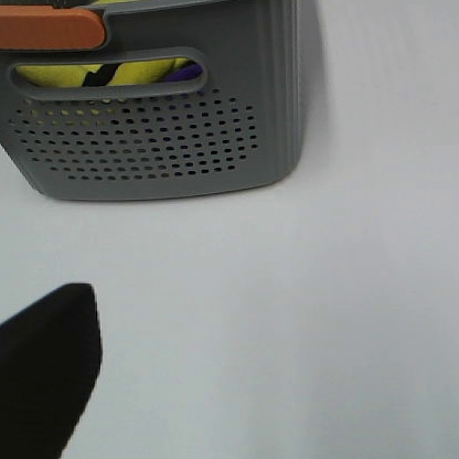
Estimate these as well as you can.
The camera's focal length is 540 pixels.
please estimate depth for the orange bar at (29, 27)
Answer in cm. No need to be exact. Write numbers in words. twenty-nine centimetres
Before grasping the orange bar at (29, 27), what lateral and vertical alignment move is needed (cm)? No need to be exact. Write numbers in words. fourteen centimetres to the left / four centimetres up
